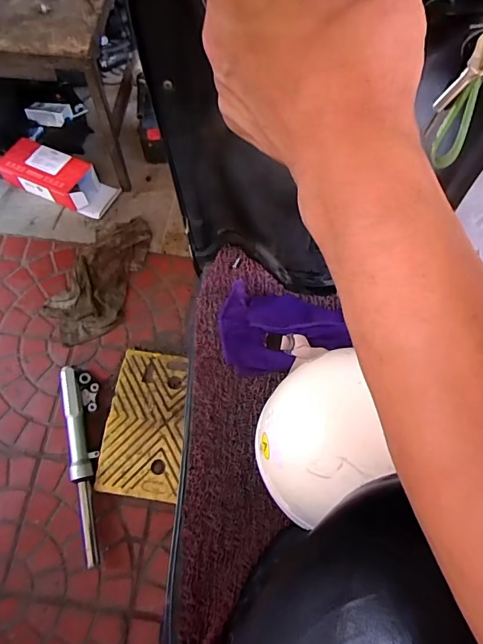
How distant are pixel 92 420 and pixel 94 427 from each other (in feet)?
0.048

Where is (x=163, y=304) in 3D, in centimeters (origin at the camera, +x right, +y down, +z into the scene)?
(-18.5, -4.2, 98.2)

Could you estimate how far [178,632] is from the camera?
1.537 feet

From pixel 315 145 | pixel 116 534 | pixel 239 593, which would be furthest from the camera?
pixel 116 534

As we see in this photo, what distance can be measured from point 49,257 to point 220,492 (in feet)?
2.505

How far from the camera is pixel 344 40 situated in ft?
0.502

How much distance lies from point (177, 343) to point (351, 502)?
70.9 cm

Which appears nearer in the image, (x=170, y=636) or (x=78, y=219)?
(x=170, y=636)

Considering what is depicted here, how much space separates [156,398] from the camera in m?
0.889

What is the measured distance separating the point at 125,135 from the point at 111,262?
43.8 centimetres

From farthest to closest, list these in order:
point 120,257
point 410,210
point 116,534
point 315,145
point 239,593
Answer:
point 120,257 > point 116,534 > point 239,593 > point 315,145 > point 410,210

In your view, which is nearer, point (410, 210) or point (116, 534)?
point (410, 210)

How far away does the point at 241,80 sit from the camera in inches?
7.50

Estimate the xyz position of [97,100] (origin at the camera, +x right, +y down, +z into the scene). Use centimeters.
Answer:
(-31.3, -48.1, 90.2)

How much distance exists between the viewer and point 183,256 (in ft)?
3.323

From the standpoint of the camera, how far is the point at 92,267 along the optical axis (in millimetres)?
1004

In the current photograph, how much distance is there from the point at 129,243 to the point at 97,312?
0.184 m

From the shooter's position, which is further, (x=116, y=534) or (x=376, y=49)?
(x=116, y=534)

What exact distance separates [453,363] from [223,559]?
452 millimetres

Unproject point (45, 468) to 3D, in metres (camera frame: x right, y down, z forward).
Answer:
(-0.412, 0.309, 0.874)

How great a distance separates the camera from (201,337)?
2.061 ft

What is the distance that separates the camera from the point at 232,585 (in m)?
0.476

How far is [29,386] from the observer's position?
0.926 meters
